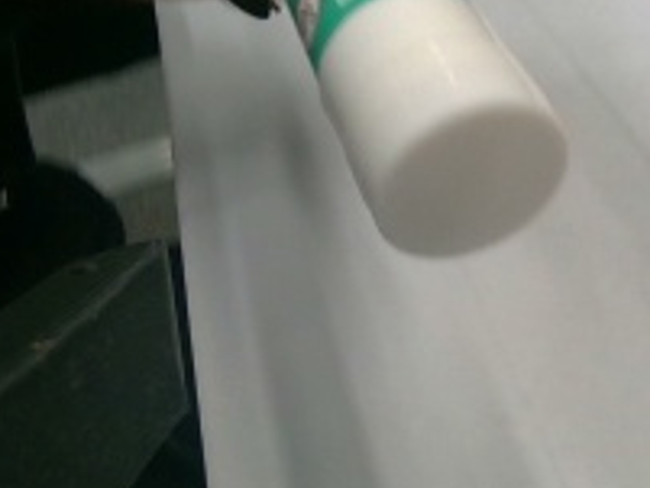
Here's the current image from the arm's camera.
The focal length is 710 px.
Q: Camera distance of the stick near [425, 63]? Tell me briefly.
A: The stick near [425, 63] is at a depth of 10.0 cm.
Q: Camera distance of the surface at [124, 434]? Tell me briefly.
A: The surface at [124, 434] is at a depth of 7.8 cm.
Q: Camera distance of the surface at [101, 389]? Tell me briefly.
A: The surface at [101, 389] is at a depth of 7.6 cm.
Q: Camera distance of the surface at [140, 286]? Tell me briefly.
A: The surface at [140, 286] is at a depth of 8.5 cm.
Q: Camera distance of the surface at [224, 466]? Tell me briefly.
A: The surface at [224, 466] is at a depth of 25.2 cm.
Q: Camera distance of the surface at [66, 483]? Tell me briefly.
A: The surface at [66, 483] is at a depth of 6.9 cm.
